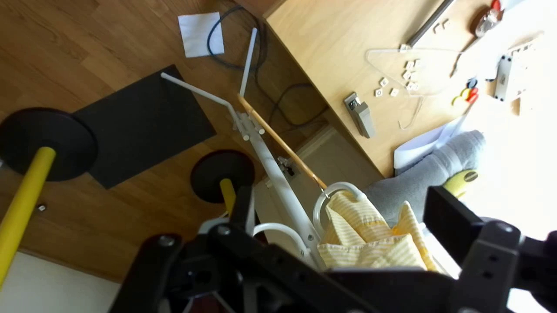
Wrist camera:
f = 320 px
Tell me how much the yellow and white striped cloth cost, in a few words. Can't tell from the photo.
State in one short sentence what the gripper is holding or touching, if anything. The gripper appears to be at a yellow and white striped cloth, though it's not clear whether it is gripping it.
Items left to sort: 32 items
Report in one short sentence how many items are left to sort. There are 32 items left to sort.
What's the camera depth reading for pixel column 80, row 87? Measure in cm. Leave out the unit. 127.6
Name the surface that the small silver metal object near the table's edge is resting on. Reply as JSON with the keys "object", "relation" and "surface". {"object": "small silver metal object", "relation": "on", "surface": "wooden table"}
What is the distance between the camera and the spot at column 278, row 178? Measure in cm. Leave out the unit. 81.0
